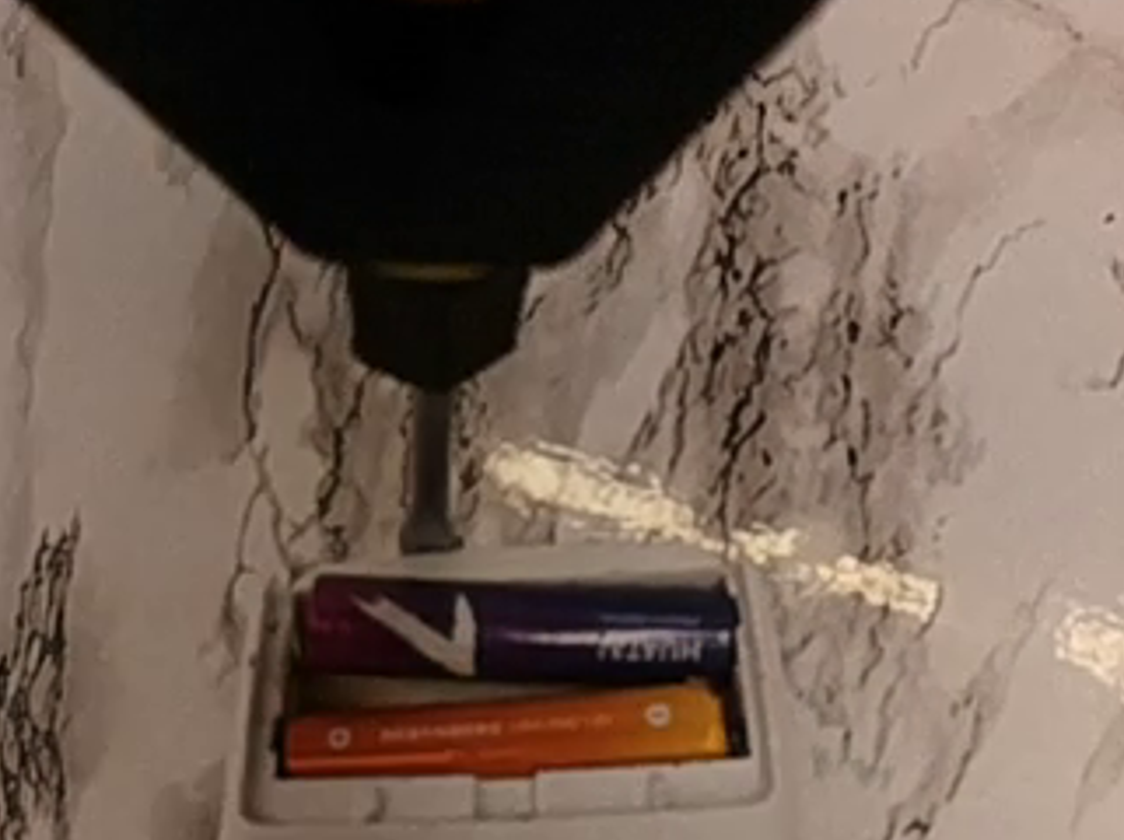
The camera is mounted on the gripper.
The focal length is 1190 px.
Sliding the purple battery at (397, 628) toward the orange battery at (670, 722)? Push it left or right, as the camera sees it?
=> right
To slide the purple battery at (397, 628) away from the orange battery at (670, 722), which way should I push it, left or right, from the camera's view?
=> left
